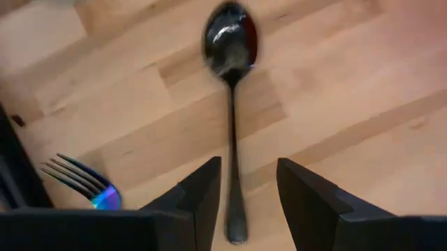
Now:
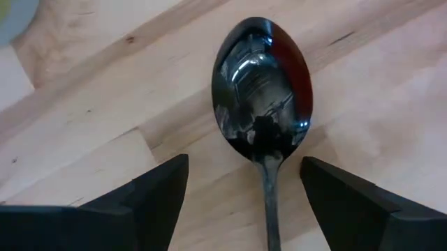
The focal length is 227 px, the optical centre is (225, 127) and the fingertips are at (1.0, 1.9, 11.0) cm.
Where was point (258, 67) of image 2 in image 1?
[230, 34]
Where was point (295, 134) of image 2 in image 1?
[247, 70]
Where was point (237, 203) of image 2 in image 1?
[214, 113]
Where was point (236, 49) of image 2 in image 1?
[217, 19]
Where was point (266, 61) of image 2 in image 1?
[235, 31]
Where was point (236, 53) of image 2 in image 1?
[217, 21]
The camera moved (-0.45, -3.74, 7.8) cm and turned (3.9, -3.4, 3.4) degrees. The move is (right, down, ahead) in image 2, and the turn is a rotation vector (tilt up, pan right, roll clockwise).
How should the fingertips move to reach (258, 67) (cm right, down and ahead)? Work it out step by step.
In image 1: (230, 34)
Lens distortion: small
Without the rotation = (230, 34) rotated by (-3.9, 3.4, -3.4) degrees = (238, 51)
Shift in x = 238 − 258 = -20 px
Pixels from centre = 238 − 225 = 13 px
Depth = (focal length × move right − pixels from centre × move ahead) ÷ shift = (227 × (-0.45) − 13 × 7.8) ÷ (-20) = (-102.15 − 101.4) ÷ (-20) = -203.55 ÷ (-20) = 10.2 cm
Right of the camera = (x − centre x) × depth ÷ focal length = (258 − 225) × 10.2 ÷ 227 = 1.5 cm
Down from the camera = (y − centre y) × depth ÷ focal length = (67 − 127) × 10.2 ÷ 227 = -2.7 cm
Offset = (right, down, depth) − fingertips = (1.5, -2.7, 10.2) − (1.0, 1.9, 11.0) = (0.5, -4.6, -0.8) cm
Would the fingertips close on that exact spot? no
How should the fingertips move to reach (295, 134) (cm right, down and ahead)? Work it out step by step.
In image 1: (247, 70)
Lens distortion: small
Without the rotation = (247, 70) rotated by (-3.9, 3.4, -3.4) degrees = (257, 84)
Shift in y = 84 − 134 = -50 px
Pixels from centre = 84 − 127 = -43 px
Depth = (focal length × move down − pixels from centre × move ahead) ÷ shift = (227 × (-3.74) − (-43) × 7.8) ÷ (-50) = (-848.98 − (-335.4)) ÷ (-50) = -513.58 ÷ (-50) = 10.3 cm
Right of the camera = (x − centre x) × depth ÷ focal length = (295 − 225) × 10.3 ÷ 227 = 3.2 cm
Down from the camera = (y − centre y) × depth ÷ focal length = (134 − 127) × 10.3 ÷ 227 = 0.3 cm
Offset = (right, down, depth) − fingertips = (3.2, 0.3, 10.3) − (1.0, 1.9, 11.0) = (2.2, -1.6, -0.7) cm
Would the fingertips close on that exact spot? maybe
